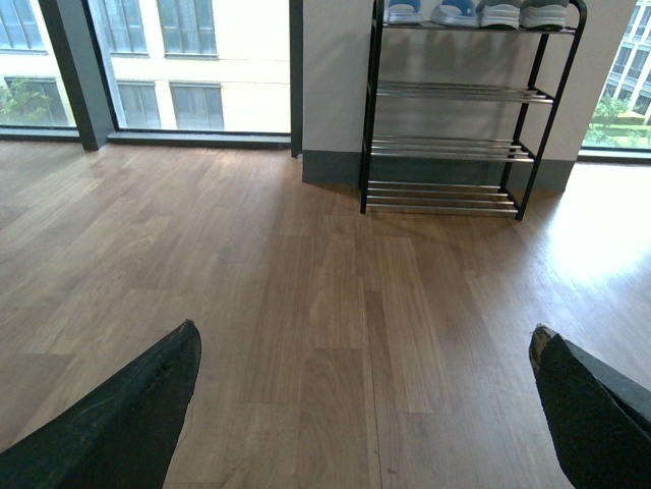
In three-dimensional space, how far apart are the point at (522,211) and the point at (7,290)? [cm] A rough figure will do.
around 134 cm

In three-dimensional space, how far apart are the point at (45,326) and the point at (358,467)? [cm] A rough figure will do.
around 66 cm

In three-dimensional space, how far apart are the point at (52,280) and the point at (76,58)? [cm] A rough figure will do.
around 96 cm

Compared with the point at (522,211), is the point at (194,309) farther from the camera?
no

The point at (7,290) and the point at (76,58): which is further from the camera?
the point at (76,58)

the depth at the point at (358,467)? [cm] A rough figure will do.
around 58 cm

